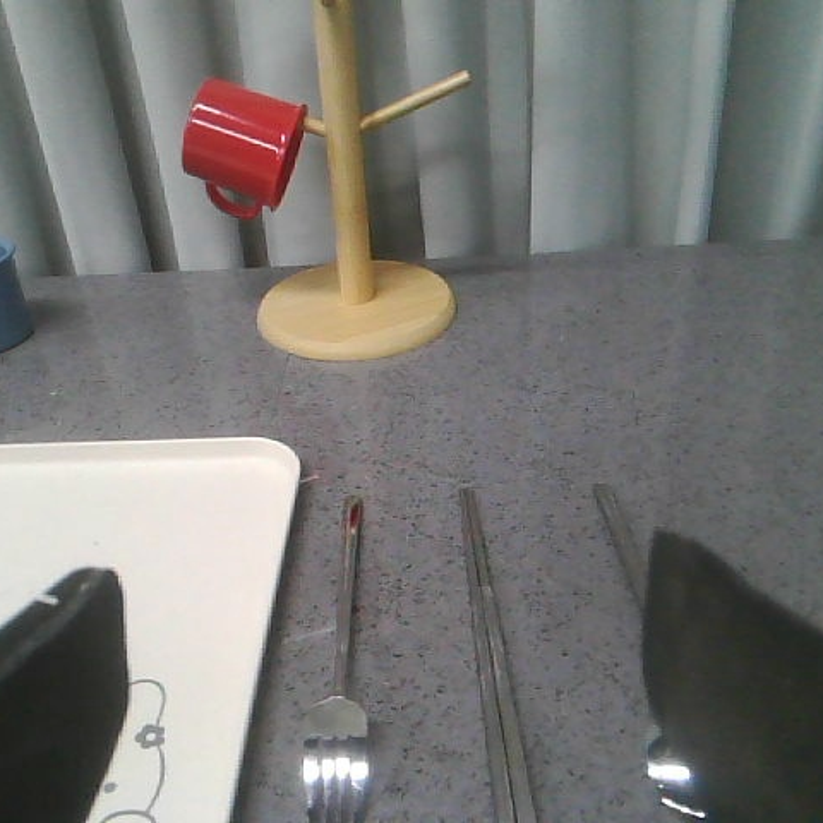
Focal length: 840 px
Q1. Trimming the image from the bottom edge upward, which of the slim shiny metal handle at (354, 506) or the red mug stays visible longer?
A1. the red mug

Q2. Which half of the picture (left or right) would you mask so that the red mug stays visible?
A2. right

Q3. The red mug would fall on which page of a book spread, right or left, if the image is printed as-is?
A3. left

